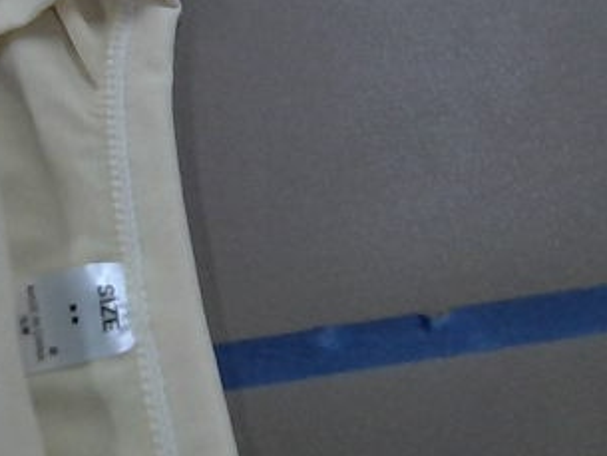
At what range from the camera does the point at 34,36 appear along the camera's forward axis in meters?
0.22

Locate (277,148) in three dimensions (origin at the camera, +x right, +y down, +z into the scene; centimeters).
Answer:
(-0.6, -1.8, 20.9)

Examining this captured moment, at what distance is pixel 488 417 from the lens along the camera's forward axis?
18.7 cm

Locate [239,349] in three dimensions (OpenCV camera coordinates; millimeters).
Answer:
(-13, 25, 191)

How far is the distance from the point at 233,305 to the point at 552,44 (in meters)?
0.10

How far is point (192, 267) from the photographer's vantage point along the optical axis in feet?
0.63

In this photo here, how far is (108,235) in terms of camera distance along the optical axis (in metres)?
0.20

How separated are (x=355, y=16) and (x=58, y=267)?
93mm

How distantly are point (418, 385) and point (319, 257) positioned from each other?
0.110ft

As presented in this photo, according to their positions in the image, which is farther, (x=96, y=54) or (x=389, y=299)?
(x=96, y=54)

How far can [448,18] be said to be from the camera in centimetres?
22.4

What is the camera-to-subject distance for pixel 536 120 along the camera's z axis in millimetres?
213

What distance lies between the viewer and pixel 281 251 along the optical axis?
0.656 ft

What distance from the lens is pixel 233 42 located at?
22.0cm

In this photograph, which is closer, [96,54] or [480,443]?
[480,443]

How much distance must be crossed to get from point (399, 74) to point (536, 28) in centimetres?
3.5

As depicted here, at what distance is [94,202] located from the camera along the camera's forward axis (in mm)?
202

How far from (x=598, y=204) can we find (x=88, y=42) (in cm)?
12.3

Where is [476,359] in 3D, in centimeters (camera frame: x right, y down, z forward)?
(3.5, 2.7, 19.1)
